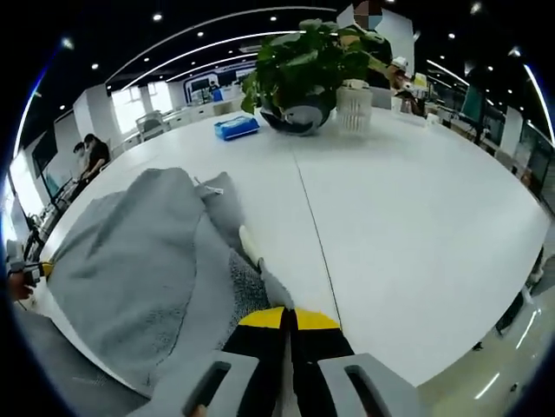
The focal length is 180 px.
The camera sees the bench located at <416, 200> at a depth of 20.2 cm.
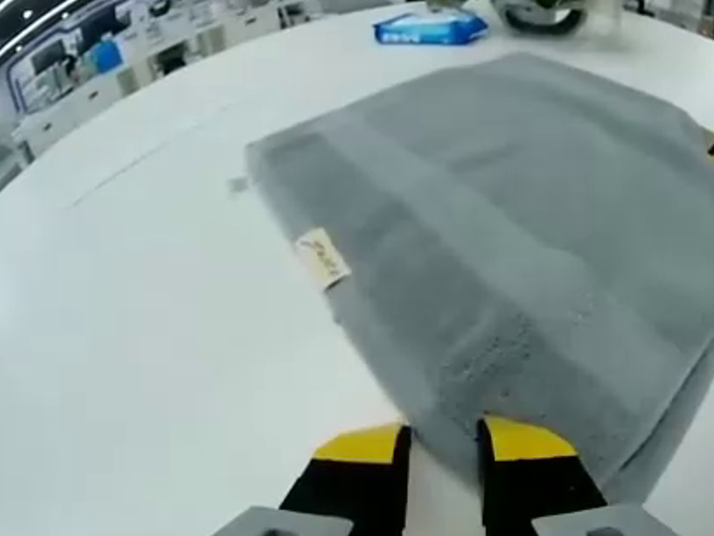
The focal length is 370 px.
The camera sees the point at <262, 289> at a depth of 18.8 cm.
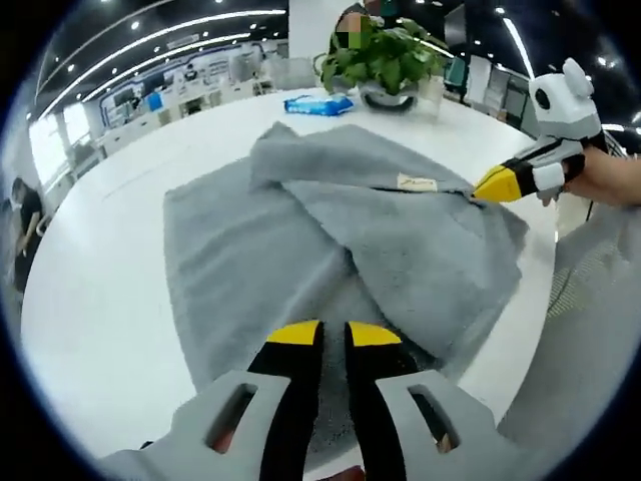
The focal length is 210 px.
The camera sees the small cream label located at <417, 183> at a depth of 21.5 cm.
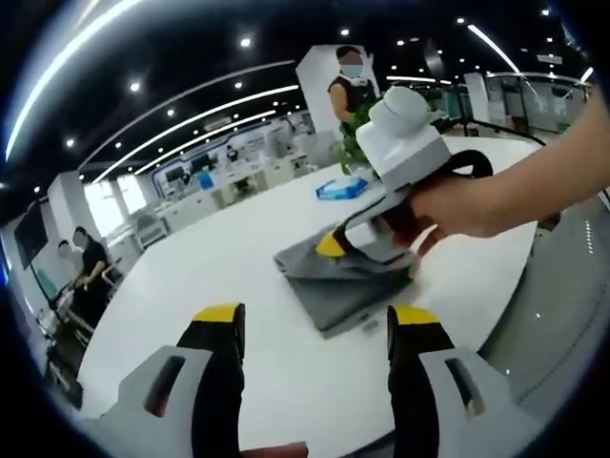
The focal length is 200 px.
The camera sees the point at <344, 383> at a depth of 16.5 cm.
